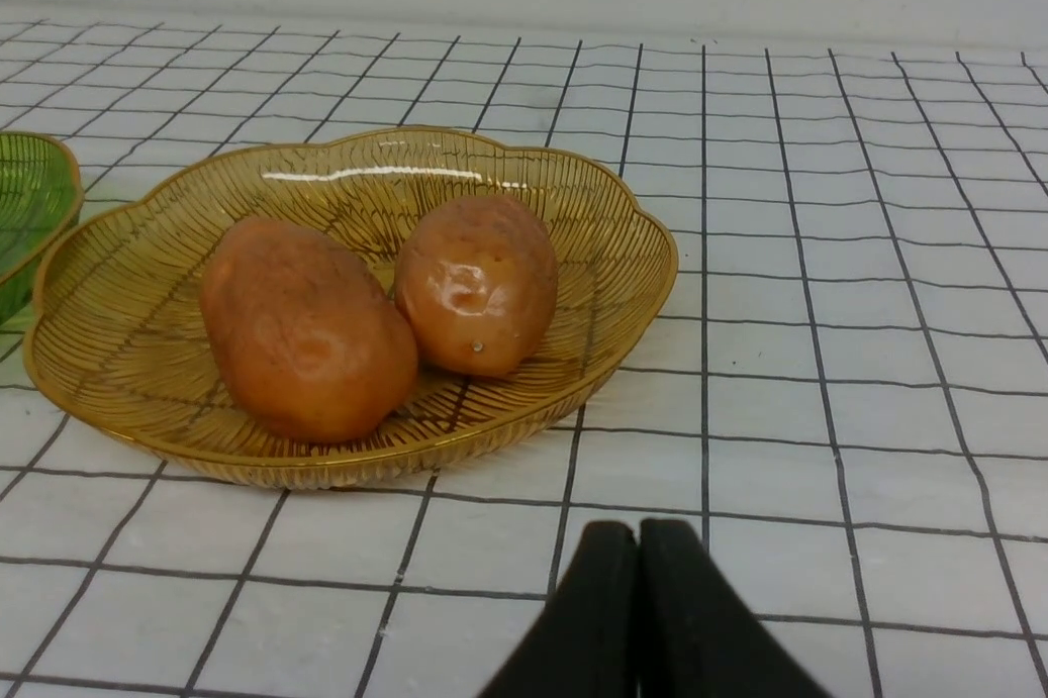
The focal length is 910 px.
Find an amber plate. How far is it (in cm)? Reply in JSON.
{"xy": [609, 192], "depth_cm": 43.3}
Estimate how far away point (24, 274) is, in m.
0.37
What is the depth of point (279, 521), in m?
0.31
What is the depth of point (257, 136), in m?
0.56
